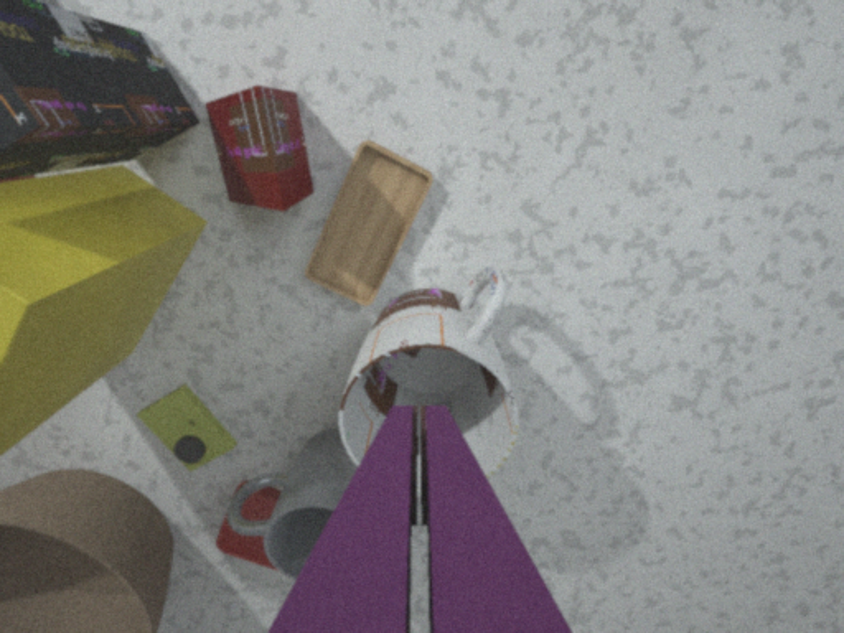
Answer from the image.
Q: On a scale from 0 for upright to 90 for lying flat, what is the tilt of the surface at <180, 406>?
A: About 89 degrees.
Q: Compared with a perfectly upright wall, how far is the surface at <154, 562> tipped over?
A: About 15 degrees.
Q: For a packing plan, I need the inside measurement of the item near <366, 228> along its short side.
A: About 4.7 cm.
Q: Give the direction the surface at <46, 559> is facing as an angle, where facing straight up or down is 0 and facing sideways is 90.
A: About 0 degrees.
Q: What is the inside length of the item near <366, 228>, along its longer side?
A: About 9.7 cm.
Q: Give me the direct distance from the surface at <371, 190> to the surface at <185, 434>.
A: About 24.8 cm.
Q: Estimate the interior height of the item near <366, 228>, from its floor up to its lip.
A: About 0.8 cm.
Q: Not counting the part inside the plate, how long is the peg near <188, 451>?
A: About 0.6 cm.
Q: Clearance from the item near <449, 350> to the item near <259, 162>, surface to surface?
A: About 8.7 cm.
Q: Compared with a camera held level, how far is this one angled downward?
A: About 68 degrees.
